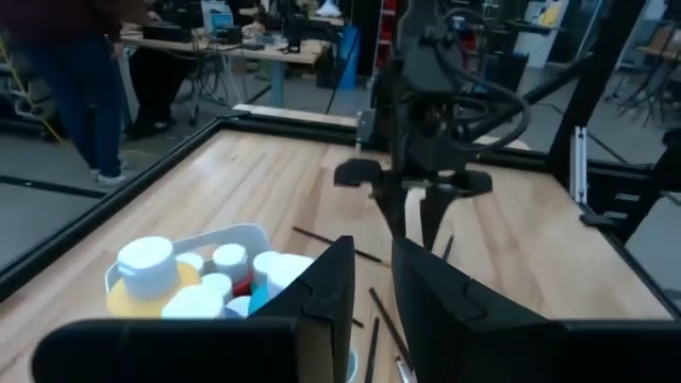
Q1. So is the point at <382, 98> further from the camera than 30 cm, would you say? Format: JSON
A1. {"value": true}

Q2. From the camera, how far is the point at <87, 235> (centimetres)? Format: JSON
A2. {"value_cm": 43.4}

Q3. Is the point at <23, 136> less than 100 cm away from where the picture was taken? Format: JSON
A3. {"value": false}

